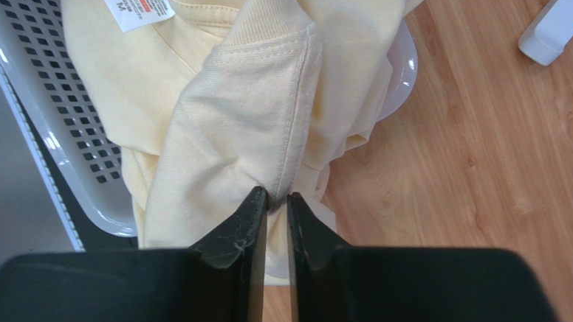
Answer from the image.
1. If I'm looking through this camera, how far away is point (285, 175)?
132 millimeters
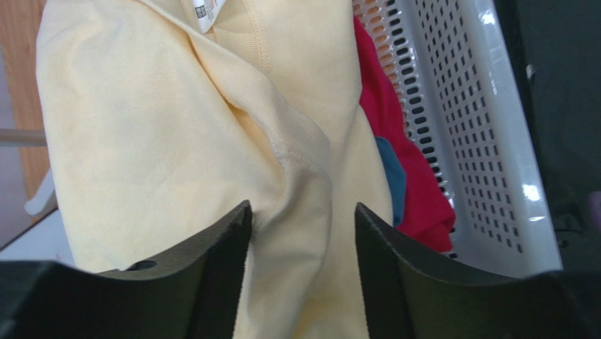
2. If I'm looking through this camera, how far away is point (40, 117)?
526 millimeters
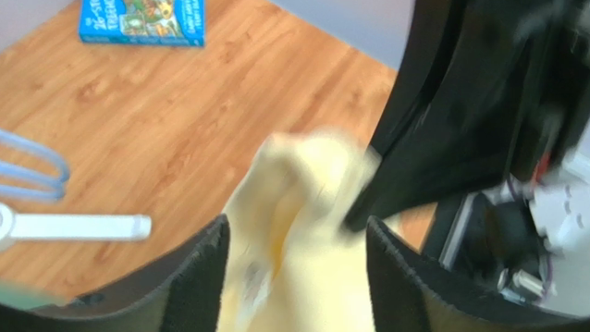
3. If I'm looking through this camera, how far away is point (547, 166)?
164 millimeters
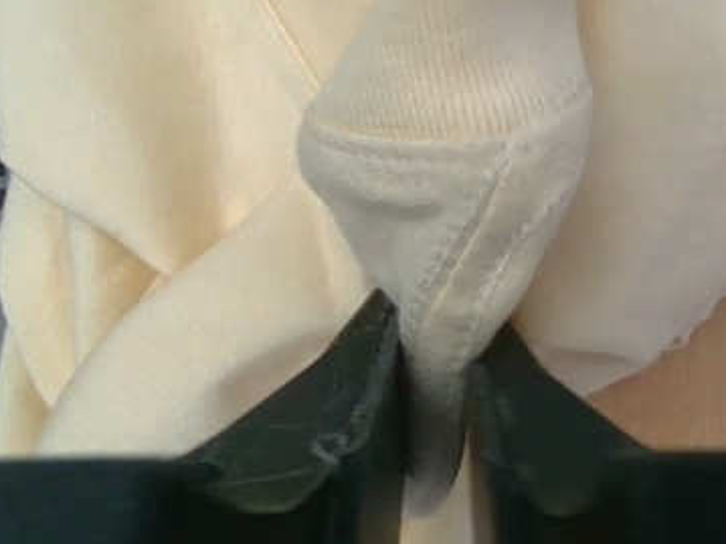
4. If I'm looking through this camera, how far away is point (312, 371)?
110 millimeters
